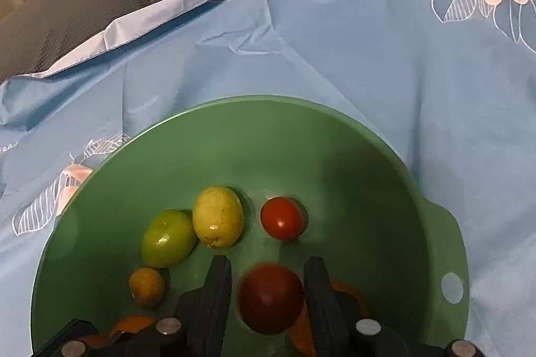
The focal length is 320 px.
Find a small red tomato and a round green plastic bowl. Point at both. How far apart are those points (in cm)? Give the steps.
Small red tomato: at (281, 218), depth ≈ 19.5 cm
Round green plastic bowl: at (372, 169), depth ≈ 14.3 cm
Difference across the image ≈ 4.9 cm
Depth difference = 19.5 - 14.3 = 5.2 cm
Distance = √(difference across the image² + depth difference²) = √(4.9² + 5.2²) = 7.1 cm
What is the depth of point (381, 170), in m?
0.14
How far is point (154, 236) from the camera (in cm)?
20.3
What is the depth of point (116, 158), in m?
0.19
